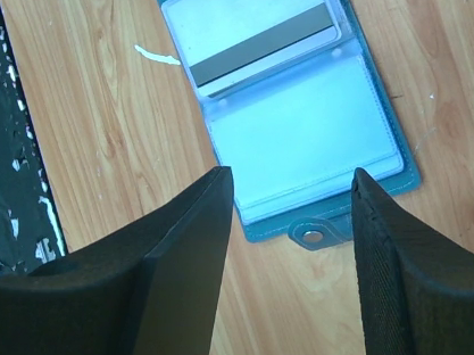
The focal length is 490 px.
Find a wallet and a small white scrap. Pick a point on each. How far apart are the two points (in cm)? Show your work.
Wallet: pixel (256, 8), depth ≈ 25.7 cm
Small white scrap: pixel (165, 59), depth ≈ 29.3 cm
Gap across the image ≈ 6.3 cm
Depth gap = 29.3 - 25.7 = 3.6 cm
Distance = sqrt(gap across the image^2 + depth gap^2) = sqrt(6.3^2 + 3.6^2) = 7.3 cm
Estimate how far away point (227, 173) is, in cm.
14.2
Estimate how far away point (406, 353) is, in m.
0.06
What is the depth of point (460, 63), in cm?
23.9
